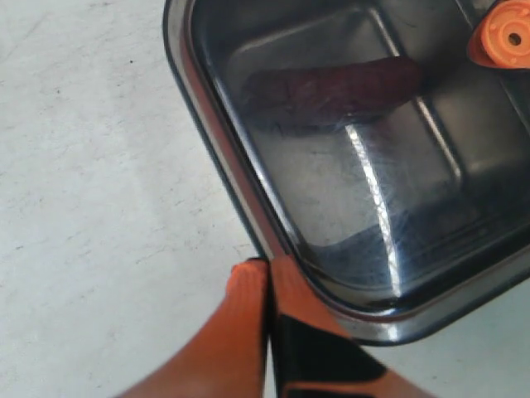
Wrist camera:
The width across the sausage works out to 2.7 cm.
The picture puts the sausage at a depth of 19.9 cm.
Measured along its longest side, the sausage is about 9.5 cm.
